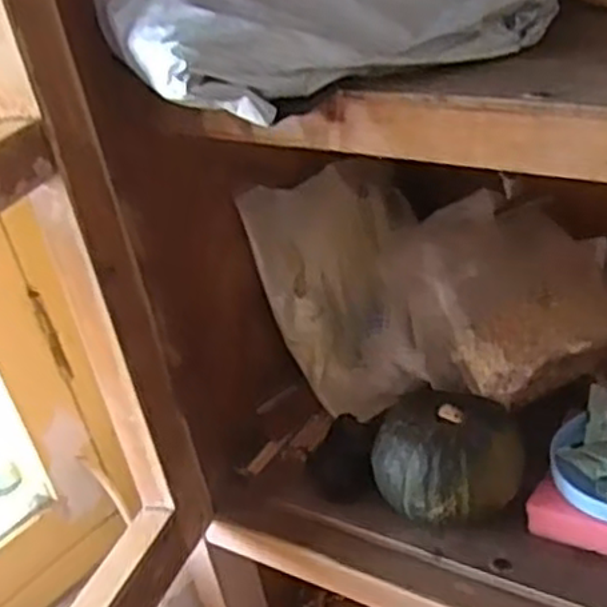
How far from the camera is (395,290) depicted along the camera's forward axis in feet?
2.162

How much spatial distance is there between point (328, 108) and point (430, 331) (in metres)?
0.247

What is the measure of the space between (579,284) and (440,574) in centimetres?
25.2

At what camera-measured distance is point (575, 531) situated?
529mm

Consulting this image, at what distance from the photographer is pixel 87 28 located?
0.498 meters

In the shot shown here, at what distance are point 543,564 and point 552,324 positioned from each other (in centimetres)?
18.4

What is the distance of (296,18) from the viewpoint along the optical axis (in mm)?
436

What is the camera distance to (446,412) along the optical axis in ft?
1.813

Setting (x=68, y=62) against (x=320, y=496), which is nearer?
(x=68, y=62)

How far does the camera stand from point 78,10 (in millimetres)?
491

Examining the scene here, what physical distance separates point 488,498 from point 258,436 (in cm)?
21.7

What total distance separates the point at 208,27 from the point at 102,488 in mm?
437

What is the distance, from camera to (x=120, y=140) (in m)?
0.522

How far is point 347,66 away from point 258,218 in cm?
23.3

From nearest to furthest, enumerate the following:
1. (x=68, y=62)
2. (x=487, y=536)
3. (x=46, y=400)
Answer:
1. (x=68, y=62)
2. (x=487, y=536)
3. (x=46, y=400)

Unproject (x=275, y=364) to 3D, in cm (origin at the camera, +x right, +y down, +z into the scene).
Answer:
(-2.2, 5.2, 70.3)

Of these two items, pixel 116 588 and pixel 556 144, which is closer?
pixel 556 144

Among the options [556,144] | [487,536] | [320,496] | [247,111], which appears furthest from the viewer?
[320,496]

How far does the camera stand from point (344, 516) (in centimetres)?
59.4

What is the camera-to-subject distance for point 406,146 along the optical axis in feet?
1.358

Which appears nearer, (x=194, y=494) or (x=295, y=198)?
(x=194, y=494)

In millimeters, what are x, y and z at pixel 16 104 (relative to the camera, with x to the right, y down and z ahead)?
(-139, -95, 457)

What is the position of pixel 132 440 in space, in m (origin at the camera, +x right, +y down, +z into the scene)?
(-0.108, 0.090, 0.551)
